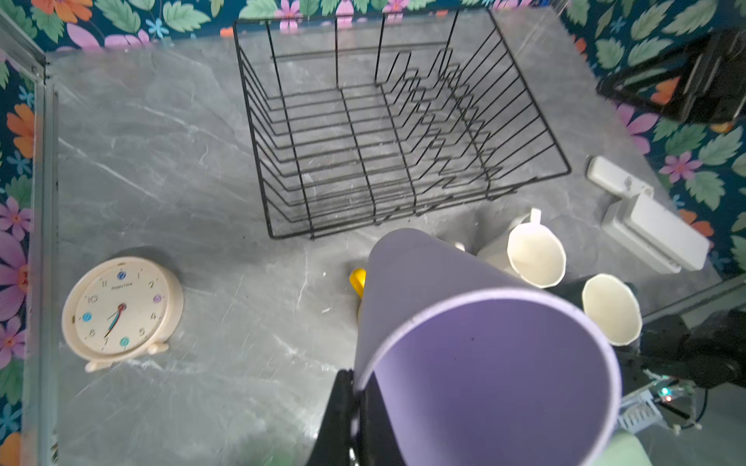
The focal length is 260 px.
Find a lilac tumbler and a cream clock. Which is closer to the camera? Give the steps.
Lilac tumbler: pixel (490, 361), depth ≈ 12.5 cm
Cream clock: pixel (122, 309), depth ≈ 33.9 cm
Comparison: 12.5 < 33.9
Closer to the camera: lilac tumbler
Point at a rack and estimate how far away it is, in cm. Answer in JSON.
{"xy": [397, 123], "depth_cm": 50.9}
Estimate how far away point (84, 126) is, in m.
0.435
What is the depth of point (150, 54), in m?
0.488
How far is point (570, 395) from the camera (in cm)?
8.9
